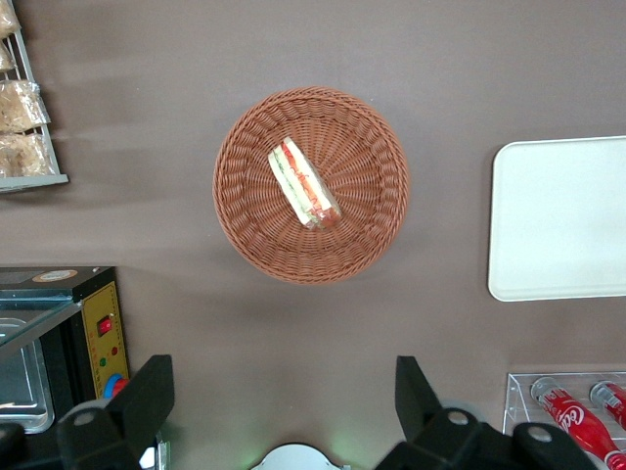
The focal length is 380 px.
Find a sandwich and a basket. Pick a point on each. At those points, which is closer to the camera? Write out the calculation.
Sandwich: pixel (303, 184), depth: about 52.0 cm
Basket: pixel (372, 211), depth: about 61.0 cm
Comparison: 52.0 < 61.0
Answer: sandwich
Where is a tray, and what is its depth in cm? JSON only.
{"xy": [558, 220], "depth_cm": 61.9}
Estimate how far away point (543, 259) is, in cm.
63.4
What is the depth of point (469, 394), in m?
0.69
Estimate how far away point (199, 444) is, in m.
0.73
